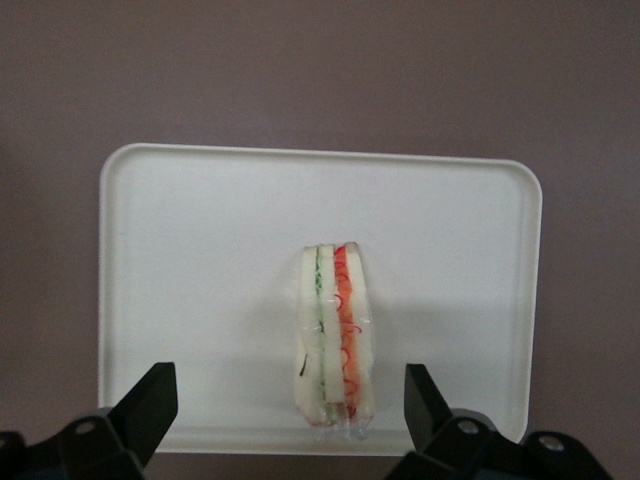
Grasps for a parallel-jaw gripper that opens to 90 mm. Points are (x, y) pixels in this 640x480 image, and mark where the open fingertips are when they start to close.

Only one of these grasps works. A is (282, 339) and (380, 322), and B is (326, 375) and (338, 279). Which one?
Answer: A

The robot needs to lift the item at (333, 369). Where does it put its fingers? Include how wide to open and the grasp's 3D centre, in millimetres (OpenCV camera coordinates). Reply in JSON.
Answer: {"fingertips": [[283, 329], [381, 326]], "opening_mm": 71, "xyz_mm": [7, 60, 282]}

